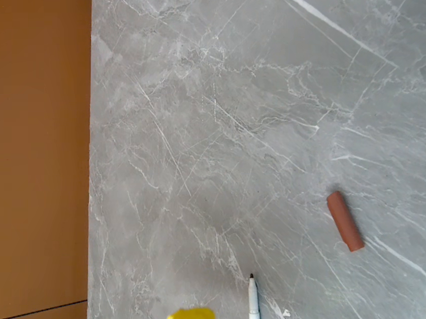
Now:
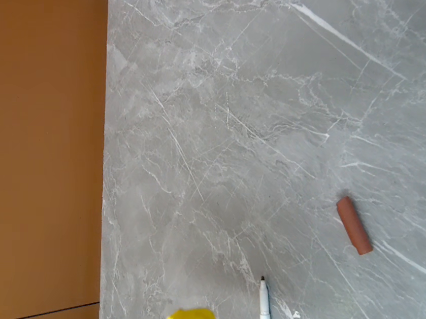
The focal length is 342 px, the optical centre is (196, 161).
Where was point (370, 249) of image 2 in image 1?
[361, 245]
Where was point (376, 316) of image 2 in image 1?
[368, 314]
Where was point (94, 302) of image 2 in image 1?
[82, 300]
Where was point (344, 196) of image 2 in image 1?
[335, 190]
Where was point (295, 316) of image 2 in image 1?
[285, 314]
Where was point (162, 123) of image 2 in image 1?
[148, 117]
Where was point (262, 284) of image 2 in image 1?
[251, 281]
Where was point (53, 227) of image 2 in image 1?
[38, 224]
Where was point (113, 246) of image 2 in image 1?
[101, 243]
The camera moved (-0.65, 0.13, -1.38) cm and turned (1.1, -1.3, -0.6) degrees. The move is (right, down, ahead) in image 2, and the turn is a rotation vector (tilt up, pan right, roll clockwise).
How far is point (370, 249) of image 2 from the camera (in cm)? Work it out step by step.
Match in image 1: (361, 245)
Lens distortion: small, but non-square pixels can throw off triangulation
Depth by eye ≈ 25.8 cm
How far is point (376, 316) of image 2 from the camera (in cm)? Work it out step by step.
Match in image 1: (368, 314)
Lens distortion: small, but non-square pixels can throw off triangulation
Depth by eye ≈ 25.7 cm
